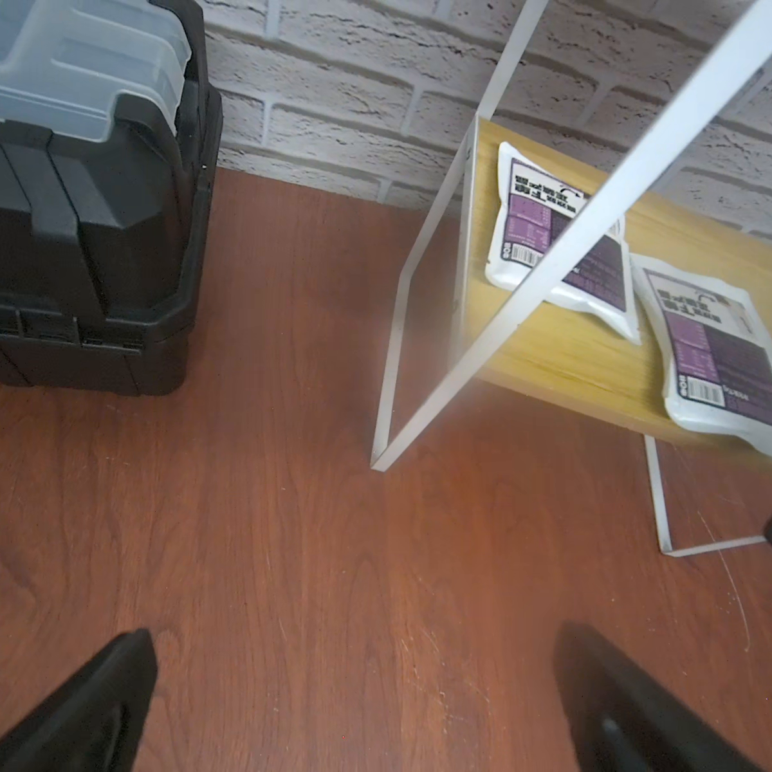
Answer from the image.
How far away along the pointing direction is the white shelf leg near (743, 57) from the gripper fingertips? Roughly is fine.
57 mm
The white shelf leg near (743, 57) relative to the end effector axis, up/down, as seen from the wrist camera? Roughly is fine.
108 mm up
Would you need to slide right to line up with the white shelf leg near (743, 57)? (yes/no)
Yes
